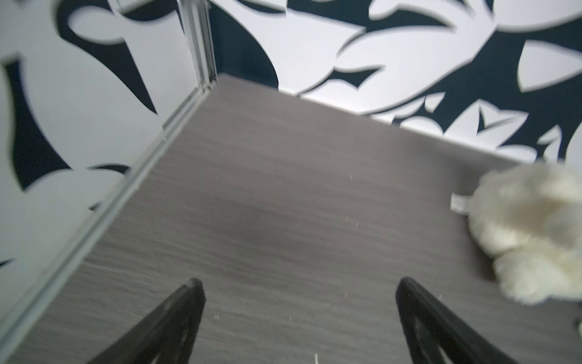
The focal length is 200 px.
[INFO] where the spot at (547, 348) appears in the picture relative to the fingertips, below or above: below
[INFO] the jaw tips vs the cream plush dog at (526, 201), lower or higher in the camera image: lower
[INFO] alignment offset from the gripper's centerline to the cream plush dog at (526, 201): right by 10.4in, then down by 1.7in
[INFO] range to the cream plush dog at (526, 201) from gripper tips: 11.8in
